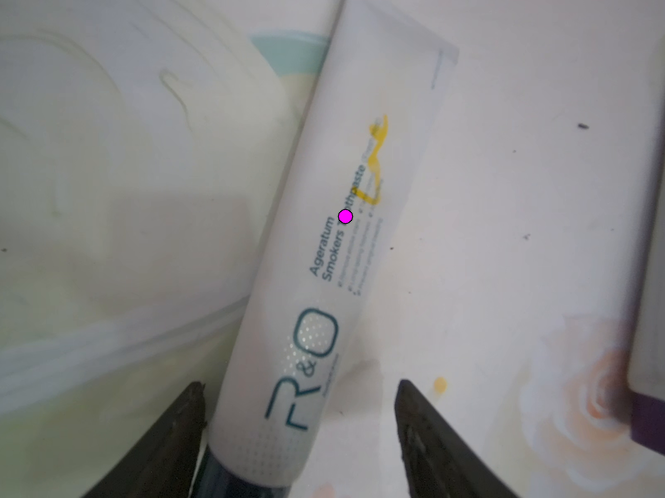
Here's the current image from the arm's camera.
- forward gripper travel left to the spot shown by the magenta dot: 22 millimeters
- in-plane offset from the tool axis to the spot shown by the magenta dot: 12 millimeters right, 55 millimeters up
